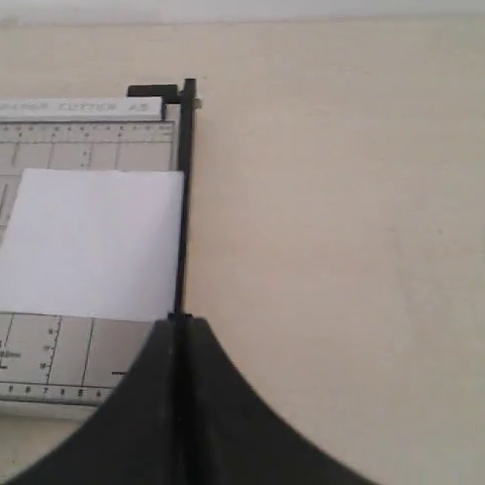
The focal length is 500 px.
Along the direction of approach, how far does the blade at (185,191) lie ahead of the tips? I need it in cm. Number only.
22.3
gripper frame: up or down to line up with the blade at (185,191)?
down
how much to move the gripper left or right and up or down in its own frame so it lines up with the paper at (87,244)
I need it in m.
left by 0.059, down by 0.056
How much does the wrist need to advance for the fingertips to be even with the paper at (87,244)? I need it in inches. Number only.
7.9
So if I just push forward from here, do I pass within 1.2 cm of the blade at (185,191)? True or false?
False.
